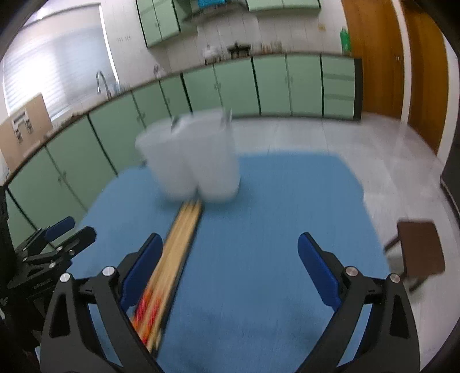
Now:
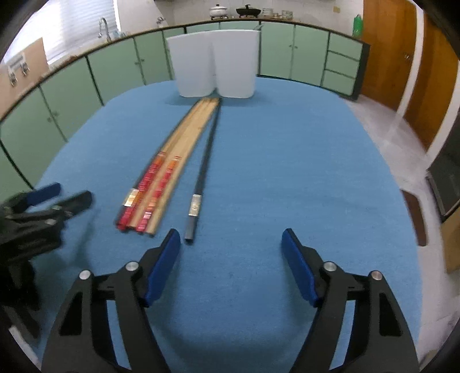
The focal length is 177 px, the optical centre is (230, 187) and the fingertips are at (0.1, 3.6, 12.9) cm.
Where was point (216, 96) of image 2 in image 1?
[198, 202]
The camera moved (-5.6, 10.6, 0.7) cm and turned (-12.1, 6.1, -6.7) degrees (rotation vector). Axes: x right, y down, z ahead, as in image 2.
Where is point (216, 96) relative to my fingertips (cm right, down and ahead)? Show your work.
Same point in image 1: (198, 202)
Lens distortion: too large to triangulate
Depth by eye ~ 27.8 cm
Right of the camera ~ -2.4 cm
Down from the camera ~ -15.8 cm
From the fingertips = (right, down, depth) - fingertips = (-2.4, -15.8, 27.8) - (0.1, 3.6, 12.9) = (-2.5, -19.4, 14.9) cm
Between the fingers? no
